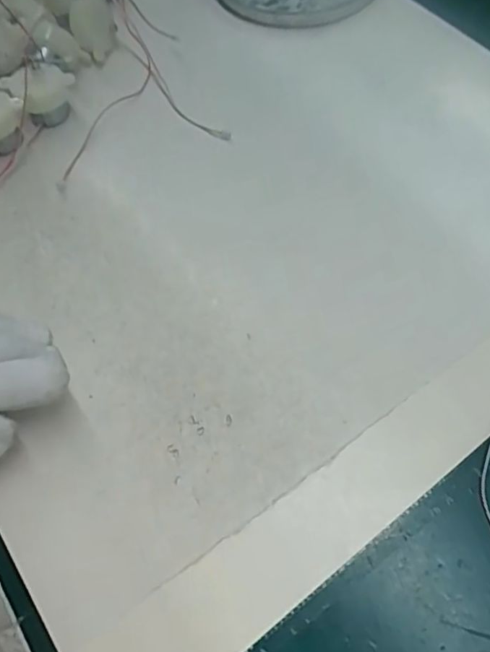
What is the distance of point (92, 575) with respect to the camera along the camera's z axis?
22.7 cm

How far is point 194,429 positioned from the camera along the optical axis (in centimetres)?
25.0

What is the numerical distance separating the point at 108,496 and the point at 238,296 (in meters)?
0.113

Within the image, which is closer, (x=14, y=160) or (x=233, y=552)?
(x=233, y=552)

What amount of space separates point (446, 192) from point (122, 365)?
202 mm

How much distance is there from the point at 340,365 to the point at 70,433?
130 mm

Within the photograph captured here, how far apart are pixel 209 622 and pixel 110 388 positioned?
0.359ft

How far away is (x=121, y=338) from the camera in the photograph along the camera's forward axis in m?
0.273

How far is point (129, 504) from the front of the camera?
9.32 inches

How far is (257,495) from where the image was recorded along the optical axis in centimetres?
23.4

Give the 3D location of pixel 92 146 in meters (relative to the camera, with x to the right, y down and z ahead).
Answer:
(-0.093, -0.110, 0.334)

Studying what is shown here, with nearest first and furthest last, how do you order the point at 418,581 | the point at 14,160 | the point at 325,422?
the point at 418,581 → the point at 325,422 → the point at 14,160

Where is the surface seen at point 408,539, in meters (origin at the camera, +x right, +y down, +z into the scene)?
(0.067, 0.088, 0.223)

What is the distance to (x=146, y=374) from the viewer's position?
0.263m

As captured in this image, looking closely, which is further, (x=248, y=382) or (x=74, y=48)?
(x=74, y=48)

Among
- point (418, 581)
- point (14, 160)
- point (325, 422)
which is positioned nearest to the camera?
point (418, 581)

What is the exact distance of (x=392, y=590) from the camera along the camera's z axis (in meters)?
0.216

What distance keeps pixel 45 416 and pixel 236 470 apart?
0.092 metres

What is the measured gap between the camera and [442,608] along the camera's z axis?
0.694ft

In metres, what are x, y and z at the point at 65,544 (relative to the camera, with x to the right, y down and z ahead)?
(-0.076, 0.092, 0.233)

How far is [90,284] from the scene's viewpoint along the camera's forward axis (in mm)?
287

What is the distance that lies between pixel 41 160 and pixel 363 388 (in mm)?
234
